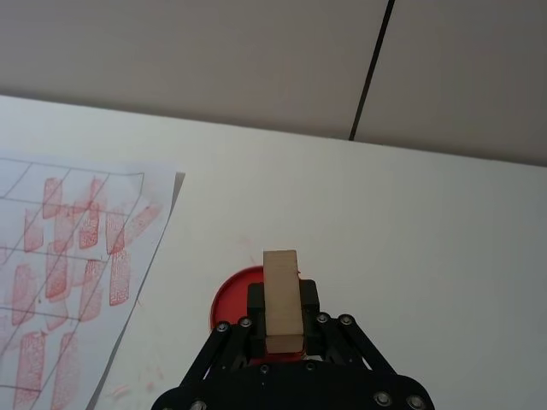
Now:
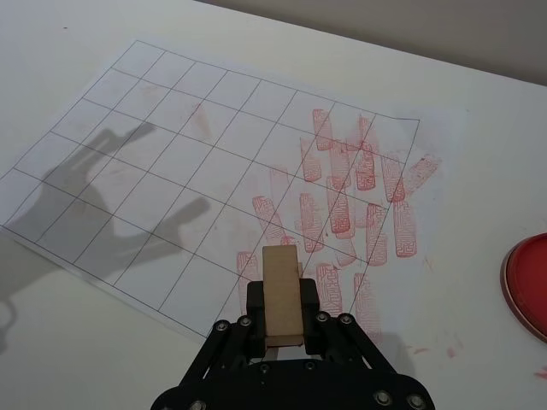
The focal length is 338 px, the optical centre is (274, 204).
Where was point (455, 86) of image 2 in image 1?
[181, 142]
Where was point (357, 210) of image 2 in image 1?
[76, 269]
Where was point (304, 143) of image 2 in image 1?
[29, 214]
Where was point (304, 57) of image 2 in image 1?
[45, 133]
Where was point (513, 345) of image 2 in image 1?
hidden
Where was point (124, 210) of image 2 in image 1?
out of view
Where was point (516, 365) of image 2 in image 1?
hidden
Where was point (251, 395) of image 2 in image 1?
on the gripper
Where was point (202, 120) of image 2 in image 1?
out of view
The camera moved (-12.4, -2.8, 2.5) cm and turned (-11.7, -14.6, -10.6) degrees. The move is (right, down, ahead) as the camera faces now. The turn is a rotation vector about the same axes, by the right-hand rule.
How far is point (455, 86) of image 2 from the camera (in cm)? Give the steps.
In image 1: (181, 142)
Lens distortion: small
With the camera's turn undone = (181, 142) rotated by (11.7, 14.6, 10.6) degrees = (286, 61)
Parallax in x = 286 - 455 = -169 px
Pixels from centre = 286 - 274 = 12 px
Depth = (focal length · move right - pixels from centre · move ahead) / parallax = (338 · (-12.4) - 12 · 2.5) / (-169) = (-4191.2 - 30) / (-169) = -4221.2 / (-169) = 25.0 cm
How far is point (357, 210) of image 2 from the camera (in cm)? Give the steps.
In image 1: (76, 269)
Lens distortion: small
With the camera's turn undone = (76, 269) rotated by (11.7, 14.6, 10.6) degrees = (178, 170)
Parallax in x = 178 - 357 = -179 px
Pixels from centre = 178 - 274 = -96 px
Depth = (focal length · move right - pixels from centre · move ahead) / parallax = (338 · (-12.4) - (-96) · 2.5) / (-179) = (-4191.2 - (-240)) / (-179) = -3951.2 / (-179) = 22.1 cm
